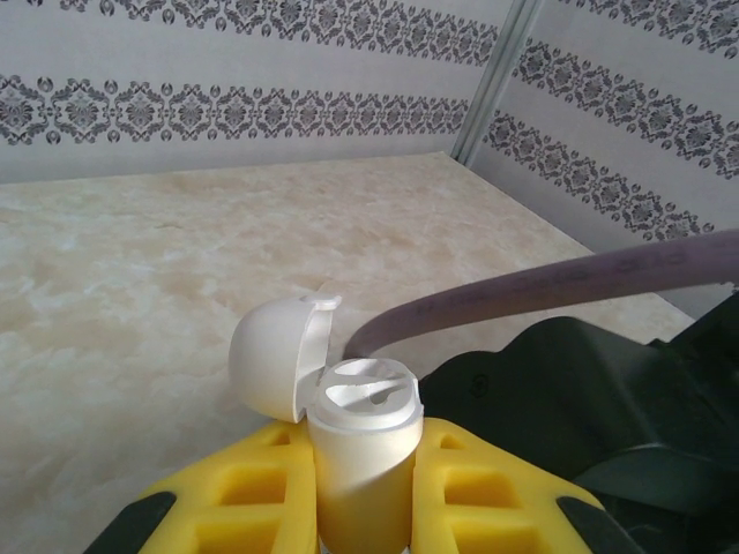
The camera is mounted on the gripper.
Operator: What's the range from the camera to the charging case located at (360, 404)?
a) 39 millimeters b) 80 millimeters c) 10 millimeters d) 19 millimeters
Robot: b)
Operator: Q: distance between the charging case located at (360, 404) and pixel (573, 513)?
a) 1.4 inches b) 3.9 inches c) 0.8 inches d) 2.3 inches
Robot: a)
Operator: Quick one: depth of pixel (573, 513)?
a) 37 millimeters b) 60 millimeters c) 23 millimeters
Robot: b)
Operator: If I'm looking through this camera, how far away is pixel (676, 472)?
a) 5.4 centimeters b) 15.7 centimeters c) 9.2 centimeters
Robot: c)
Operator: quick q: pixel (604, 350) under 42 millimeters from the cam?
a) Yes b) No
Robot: b)
